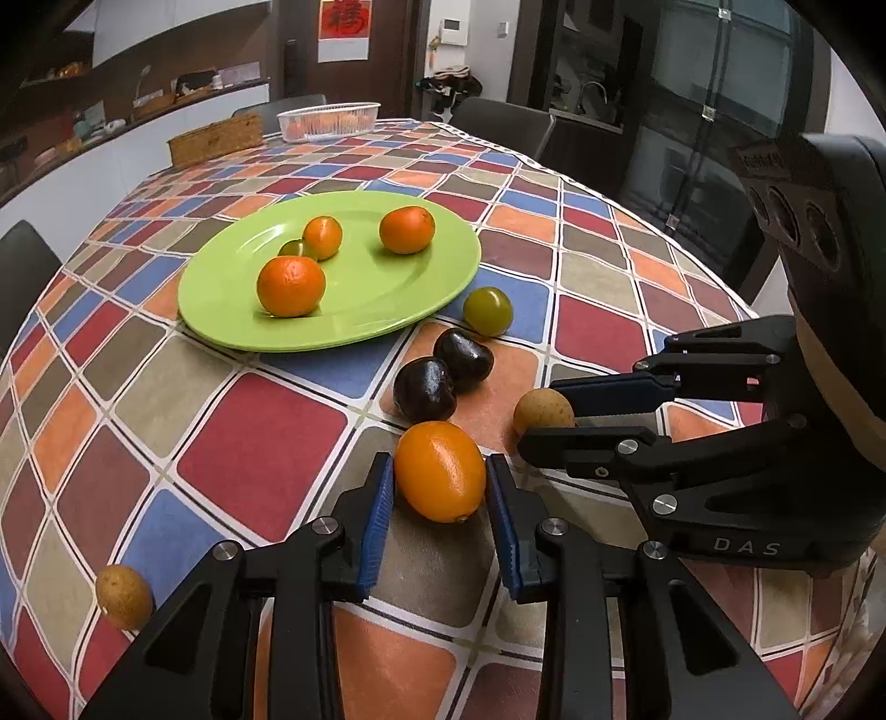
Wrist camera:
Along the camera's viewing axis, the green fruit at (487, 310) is 18.0 cm out.
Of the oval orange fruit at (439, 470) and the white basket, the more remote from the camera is the white basket.
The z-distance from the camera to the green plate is 16.3 cm.
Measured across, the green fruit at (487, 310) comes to 2.8 cm.
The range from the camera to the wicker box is 54.7 cm.
